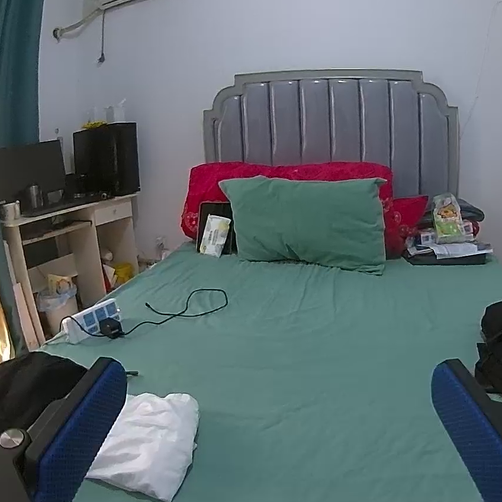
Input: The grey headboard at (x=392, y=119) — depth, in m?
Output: 1.859m
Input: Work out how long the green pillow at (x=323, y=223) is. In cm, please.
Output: 63.1cm
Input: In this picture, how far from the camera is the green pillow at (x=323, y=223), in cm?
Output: 141.7cm
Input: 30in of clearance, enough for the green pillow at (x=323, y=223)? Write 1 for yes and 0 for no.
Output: 1
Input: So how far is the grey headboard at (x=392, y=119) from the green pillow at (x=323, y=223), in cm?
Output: 89.8cm
